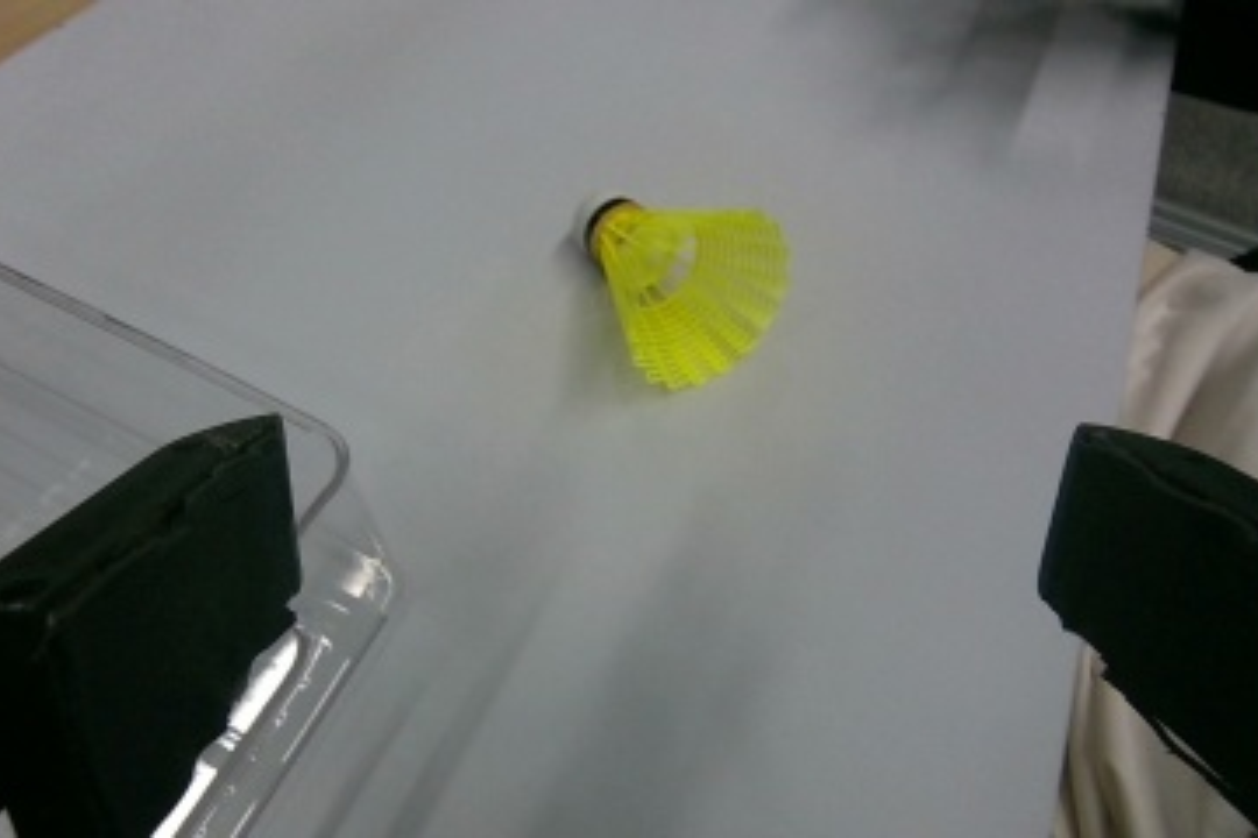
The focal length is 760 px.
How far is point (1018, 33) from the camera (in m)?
0.395
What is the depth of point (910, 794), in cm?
20.2
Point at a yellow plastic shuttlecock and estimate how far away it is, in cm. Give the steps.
Pixel: (693, 263)
Edges: (617, 305), (779, 233)
Size in pixels = sqrt((779 - 617)**2 + (305 - 233)**2) = 177 px
Physical size ~ 6.1 cm
Distance from the camera = focal length * physical size / size in pixels = 760 * 6.1 / 177 = 26.2 cm
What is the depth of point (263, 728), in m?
0.206
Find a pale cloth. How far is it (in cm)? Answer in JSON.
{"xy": [1231, 364], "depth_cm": 29.0}
